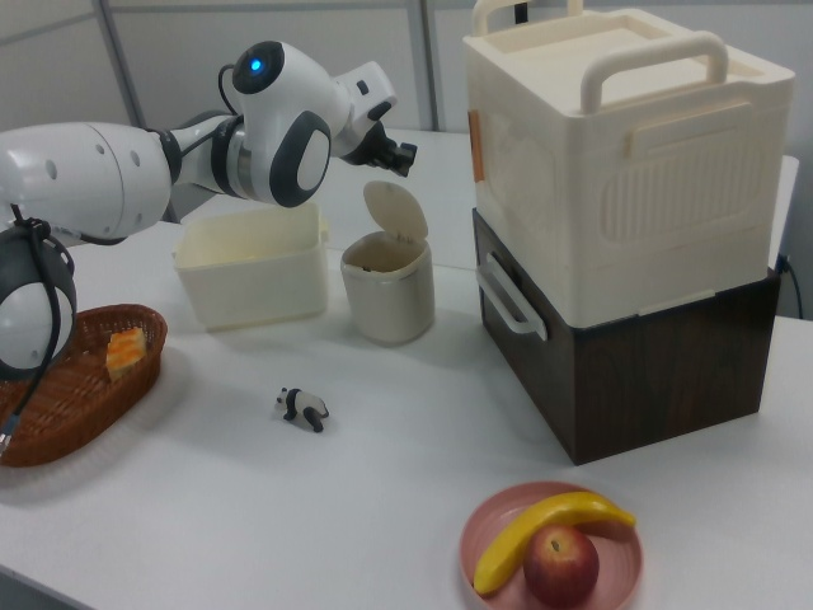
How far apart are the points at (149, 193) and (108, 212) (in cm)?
4.3
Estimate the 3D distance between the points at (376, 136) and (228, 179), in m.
0.218
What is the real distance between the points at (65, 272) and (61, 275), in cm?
0.7
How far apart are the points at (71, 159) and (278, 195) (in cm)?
27.5
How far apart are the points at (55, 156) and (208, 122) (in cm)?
30.9
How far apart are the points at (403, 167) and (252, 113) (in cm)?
29.5
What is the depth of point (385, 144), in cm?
104.2
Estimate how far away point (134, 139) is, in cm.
70.0
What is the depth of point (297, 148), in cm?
87.2
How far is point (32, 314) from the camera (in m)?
0.571
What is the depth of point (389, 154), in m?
1.056
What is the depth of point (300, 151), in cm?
87.1
